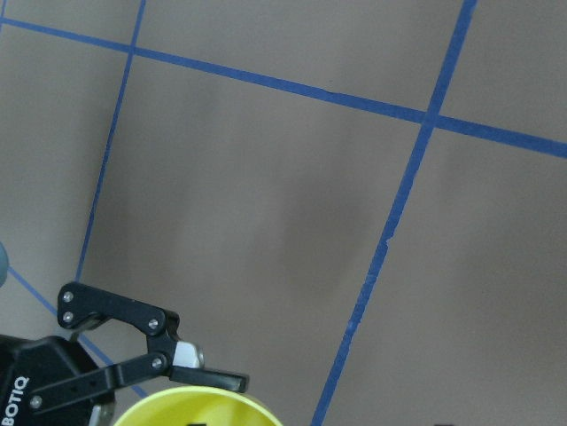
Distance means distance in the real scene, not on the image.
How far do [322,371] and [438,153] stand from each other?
0.218 meters

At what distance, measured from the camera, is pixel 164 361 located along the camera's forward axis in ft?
0.652

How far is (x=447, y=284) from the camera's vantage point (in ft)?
1.043

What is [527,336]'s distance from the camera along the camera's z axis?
0.945 ft

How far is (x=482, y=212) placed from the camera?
305mm

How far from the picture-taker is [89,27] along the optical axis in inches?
23.27

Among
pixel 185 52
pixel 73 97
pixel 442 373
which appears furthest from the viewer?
pixel 73 97

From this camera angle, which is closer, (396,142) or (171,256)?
(396,142)

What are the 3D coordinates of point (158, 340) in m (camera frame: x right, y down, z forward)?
(-0.063, 0.064, 0.204)

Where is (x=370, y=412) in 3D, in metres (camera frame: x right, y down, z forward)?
(0.075, 0.172, 0.350)

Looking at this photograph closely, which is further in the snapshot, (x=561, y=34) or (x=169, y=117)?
(x=169, y=117)

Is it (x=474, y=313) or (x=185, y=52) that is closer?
(x=474, y=313)

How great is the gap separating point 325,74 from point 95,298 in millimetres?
276

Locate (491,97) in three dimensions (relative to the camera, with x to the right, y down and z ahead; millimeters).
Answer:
(154, -85, 303)

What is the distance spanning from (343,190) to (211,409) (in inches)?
8.76

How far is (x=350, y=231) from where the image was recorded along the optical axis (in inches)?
14.30

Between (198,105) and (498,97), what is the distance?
30.9 centimetres

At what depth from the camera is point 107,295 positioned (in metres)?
0.210

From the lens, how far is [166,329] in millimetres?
205

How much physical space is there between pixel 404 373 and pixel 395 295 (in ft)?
0.206

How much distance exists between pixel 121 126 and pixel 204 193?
0.583ft

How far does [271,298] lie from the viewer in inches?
16.07

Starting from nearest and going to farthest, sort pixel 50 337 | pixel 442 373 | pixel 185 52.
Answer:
pixel 50 337
pixel 442 373
pixel 185 52
